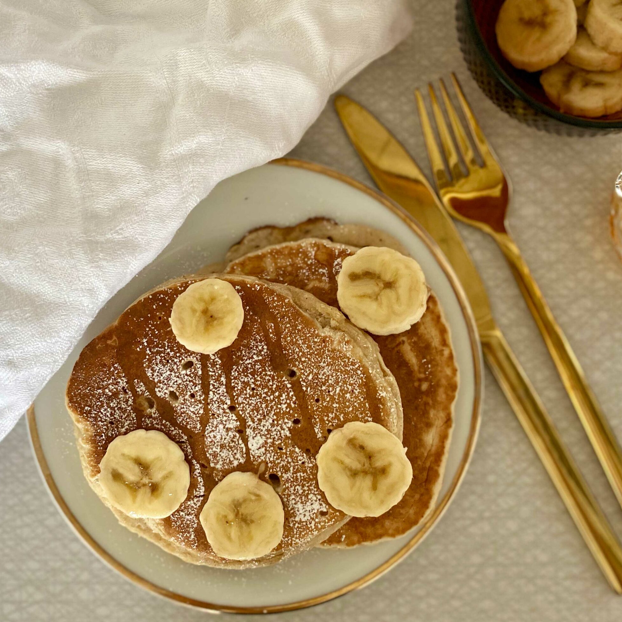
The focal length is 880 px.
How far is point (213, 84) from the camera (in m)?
0.313
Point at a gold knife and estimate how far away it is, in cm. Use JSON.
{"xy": [493, 343], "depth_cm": 36.0}
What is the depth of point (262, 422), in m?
0.323
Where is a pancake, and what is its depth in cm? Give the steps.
Position in the image: (232, 405)
Endpoints: (69, 409), (398, 400)
Size in pixels = sqrt((398 - 69)**2 + (409 - 400)**2) = 329 px
Real size ~ 12.2 cm
Distance = focal length * real size / size in pixels = 880 * 12.2 / 329 = 32.6 cm
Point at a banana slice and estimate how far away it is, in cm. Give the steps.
Position in the image: (363, 470)
Endpoints: (338, 429), (388, 509)
Size in pixels = sqrt((388 - 338)**2 + (509 - 429)**2) = 94 px
Real size ~ 3.3 cm
Distance = focal length * real size / size in pixels = 880 * 3.3 / 94 = 30.9 cm
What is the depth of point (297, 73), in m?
0.319
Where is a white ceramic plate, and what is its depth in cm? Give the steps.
Position in the image: (184, 257)
Endpoints: (171, 598), (353, 182)
Size in pixels = sqrt((353 - 171)**2 + (598 - 182)**2) = 454 px
Real size ~ 18.0 cm
Distance = focal length * real size / size in pixels = 880 * 18.0 / 454 = 34.9 cm
